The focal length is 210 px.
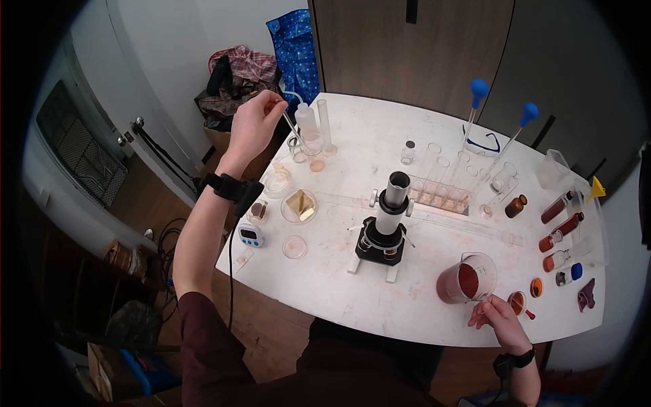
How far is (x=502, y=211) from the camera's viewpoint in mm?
488

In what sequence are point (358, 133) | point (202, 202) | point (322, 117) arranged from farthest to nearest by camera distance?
point (358, 133) > point (322, 117) > point (202, 202)

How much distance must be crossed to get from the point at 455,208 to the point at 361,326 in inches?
15.34

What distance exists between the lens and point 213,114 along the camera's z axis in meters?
1.15

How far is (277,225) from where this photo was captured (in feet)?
1.72

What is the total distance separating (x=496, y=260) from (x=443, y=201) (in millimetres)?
231

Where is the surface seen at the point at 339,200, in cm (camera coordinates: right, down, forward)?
(0.2, 0.7, 55.1)

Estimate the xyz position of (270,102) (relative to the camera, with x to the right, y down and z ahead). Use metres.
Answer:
(-0.133, -0.185, 0.361)

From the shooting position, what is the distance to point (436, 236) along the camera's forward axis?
1.561ft

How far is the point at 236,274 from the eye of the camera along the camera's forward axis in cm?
45.7

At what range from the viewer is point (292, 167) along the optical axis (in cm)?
62.3

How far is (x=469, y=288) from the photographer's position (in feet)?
1.14

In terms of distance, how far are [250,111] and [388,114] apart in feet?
1.87

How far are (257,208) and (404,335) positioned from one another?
47.5cm

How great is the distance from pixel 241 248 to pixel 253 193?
222 mm

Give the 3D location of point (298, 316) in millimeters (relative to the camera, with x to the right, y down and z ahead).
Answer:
(-233, 681, 1047)

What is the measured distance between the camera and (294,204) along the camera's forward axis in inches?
19.92

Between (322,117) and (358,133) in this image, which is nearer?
(322,117)

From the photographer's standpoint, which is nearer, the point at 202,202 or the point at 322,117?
the point at 202,202

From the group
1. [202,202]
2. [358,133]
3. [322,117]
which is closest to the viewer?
[202,202]

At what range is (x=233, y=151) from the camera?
0.30 meters

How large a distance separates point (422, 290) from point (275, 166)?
540 millimetres
